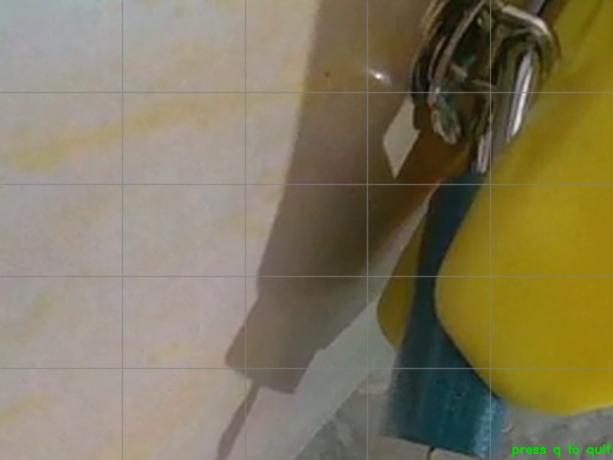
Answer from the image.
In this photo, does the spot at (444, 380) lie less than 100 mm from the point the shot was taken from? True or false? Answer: True.
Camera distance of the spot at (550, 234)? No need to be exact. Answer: I'd estimate 73 mm.
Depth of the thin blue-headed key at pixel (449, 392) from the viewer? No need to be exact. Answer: Depth: 80 mm.
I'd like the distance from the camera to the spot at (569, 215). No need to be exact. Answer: It's 72 mm away.
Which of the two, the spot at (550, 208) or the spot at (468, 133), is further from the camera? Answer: The spot at (468, 133) is the more distant one.
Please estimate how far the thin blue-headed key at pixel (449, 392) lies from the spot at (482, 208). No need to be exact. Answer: That's roughly 16 mm.
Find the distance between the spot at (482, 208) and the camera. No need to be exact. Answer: The camera is 77 mm from the spot at (482, 208).
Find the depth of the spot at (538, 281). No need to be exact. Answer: Roughly 74 mm from the viewpoint.
